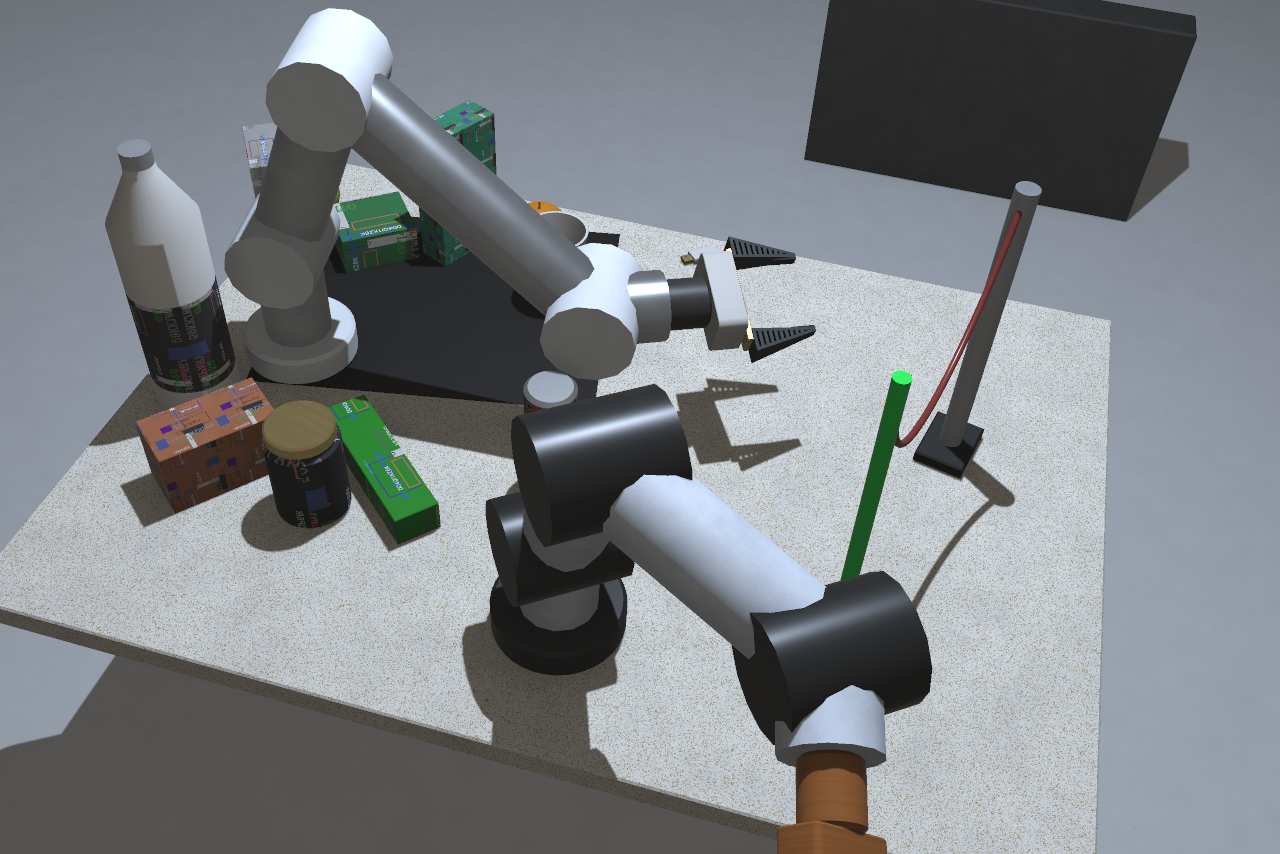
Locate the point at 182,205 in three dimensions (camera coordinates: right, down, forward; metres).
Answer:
(-0.436, -0.211, 1.225)

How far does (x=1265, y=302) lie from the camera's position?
2.627 metres

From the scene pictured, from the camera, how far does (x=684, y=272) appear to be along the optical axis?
62.71 inches

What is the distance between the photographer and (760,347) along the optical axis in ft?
4.187

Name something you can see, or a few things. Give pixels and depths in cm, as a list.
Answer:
- bottle [169, 281]: 124.5 cm

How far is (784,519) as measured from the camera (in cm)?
131.5

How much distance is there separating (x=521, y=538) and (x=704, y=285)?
35.6cm

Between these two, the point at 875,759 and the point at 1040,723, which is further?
the point at 1040,723

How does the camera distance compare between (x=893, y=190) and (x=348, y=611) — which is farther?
(x=893, y=190)

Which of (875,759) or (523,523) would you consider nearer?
(875,759)

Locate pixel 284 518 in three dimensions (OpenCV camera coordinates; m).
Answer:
(-0.352, 0.091, 1.272)

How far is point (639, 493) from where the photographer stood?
890mm

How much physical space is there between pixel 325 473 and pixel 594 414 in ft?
1.397

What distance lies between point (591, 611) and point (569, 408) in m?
0.314

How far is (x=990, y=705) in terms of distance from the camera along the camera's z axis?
116.8cm

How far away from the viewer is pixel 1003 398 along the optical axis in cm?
145.8

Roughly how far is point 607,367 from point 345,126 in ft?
1.096

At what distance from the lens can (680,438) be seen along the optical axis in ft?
2.954
